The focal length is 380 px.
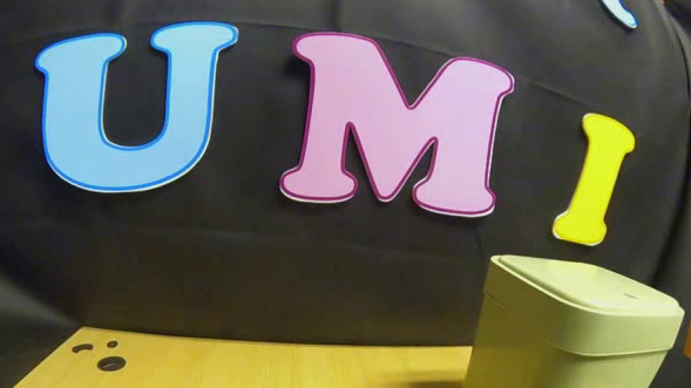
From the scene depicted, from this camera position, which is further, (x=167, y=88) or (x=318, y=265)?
(x=318, y=265)

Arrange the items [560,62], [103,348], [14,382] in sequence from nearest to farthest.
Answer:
[14,382]
[103,348]
[560,62]

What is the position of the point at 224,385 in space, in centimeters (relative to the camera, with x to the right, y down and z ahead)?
(-18.6, 32.9, 48.5)

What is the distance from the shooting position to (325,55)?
552 mm

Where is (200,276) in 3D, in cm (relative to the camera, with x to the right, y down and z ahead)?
(-24.8, 15.1, 59.1)

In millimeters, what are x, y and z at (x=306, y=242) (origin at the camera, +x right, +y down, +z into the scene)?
(-63, 88, 603)

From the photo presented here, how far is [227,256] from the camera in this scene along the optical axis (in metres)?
0.591

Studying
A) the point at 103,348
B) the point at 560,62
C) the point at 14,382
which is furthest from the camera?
the point at 560,62

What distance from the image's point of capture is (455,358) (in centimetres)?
66.3

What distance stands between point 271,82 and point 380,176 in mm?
234

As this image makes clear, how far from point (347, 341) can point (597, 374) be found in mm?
500

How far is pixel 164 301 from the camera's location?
591 millimetres

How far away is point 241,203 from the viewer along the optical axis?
0.577 meters

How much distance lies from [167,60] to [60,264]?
453mm

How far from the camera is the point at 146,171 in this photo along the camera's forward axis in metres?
0.533

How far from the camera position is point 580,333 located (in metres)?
0.237

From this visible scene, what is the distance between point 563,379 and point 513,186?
428 mm

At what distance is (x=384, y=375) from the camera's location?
57.3 centimetres

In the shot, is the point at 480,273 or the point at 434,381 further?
the point at 480,273

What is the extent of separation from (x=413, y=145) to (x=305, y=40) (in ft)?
0.820

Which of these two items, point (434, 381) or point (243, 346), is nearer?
point (434, 381)

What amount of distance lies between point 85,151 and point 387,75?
1.621ft

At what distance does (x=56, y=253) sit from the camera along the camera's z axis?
53.2 centimetres
